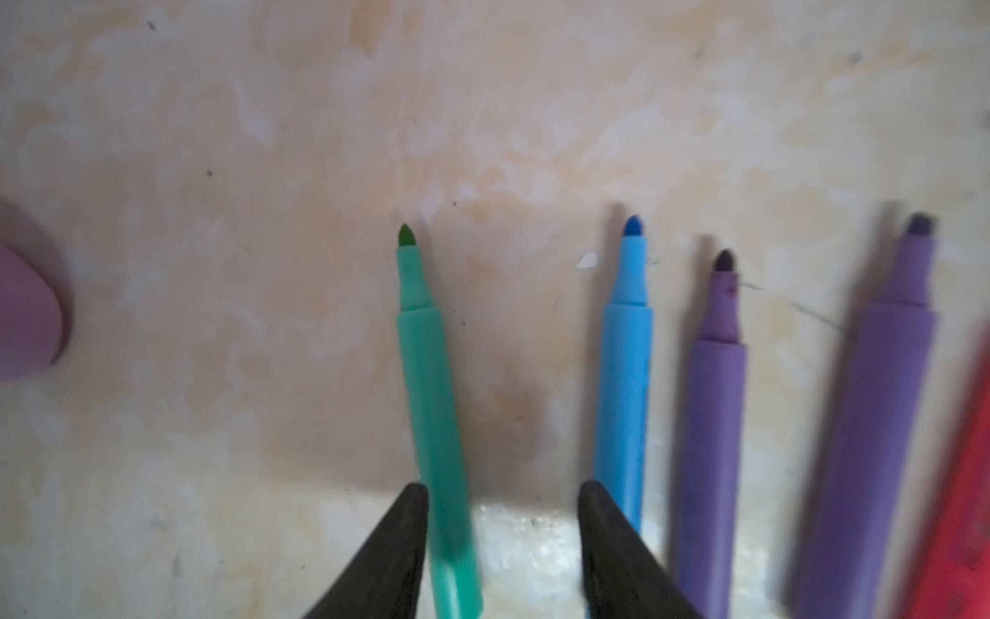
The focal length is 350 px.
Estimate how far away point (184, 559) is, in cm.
12.9
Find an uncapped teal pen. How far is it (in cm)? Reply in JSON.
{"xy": [429, 407], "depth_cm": 11.0}
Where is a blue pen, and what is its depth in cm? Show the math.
Position in the image: (623, 386)
Edge pixels: (599, 372), (649, 375)
Size in the image = √((649 - 599)² + (375 - 372)²) = 50 px
Physical size ≈ 1.4 cm
Depth = focal length × physical size / size in the image = 350 × 1.4 / 50 = 9.8 cm
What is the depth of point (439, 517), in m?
0.109
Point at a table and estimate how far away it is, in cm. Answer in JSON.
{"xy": [215, 215], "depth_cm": 12.8}
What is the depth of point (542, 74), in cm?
11.7
